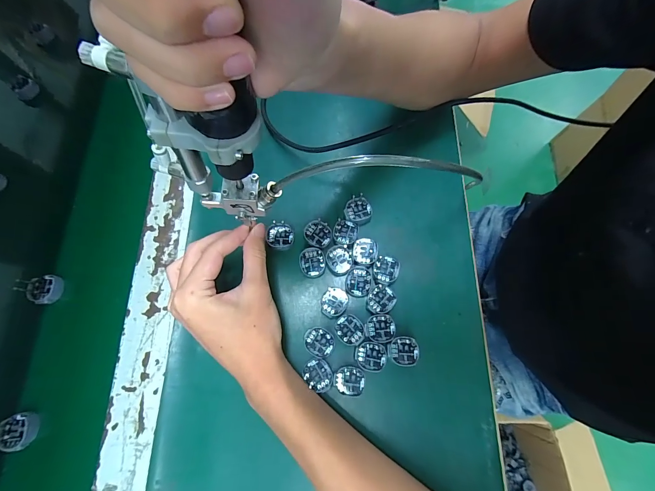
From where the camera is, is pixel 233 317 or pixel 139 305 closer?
pixel 233 317

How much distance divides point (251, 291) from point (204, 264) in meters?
0.042

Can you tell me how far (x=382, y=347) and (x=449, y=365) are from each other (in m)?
0.063

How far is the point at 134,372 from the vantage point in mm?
282

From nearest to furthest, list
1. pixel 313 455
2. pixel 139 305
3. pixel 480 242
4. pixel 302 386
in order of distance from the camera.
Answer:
1. pixel 313 455
2. pixel 302 386
3. pixel 139 305
4. pixel 480 242

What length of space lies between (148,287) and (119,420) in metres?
0.118

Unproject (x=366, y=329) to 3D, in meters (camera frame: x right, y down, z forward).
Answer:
(0.036, 0.077, 0.283)

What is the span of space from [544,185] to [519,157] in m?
0.141

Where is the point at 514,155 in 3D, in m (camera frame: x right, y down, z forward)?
(0.725, -0.349, 1.188)

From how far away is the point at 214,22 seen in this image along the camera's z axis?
9.3cm

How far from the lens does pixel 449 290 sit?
0.300 metres

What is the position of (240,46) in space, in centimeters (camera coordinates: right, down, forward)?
(-3.0, -6.9, 10.6)

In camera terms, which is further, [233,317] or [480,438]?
[480,438]

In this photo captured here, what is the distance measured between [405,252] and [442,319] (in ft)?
0.241

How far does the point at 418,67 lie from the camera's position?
0.740ft

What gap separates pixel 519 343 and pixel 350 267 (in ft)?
0.835

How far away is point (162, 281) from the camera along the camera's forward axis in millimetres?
307

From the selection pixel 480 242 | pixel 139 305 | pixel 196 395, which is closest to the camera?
pixel 196 395

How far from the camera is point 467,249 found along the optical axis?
0.317 meters

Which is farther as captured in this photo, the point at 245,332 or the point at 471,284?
the point at 471,284

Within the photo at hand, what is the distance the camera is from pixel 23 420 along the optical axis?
27.6 cm

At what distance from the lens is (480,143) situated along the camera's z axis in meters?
1.198

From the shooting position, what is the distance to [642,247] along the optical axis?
0.707 ft
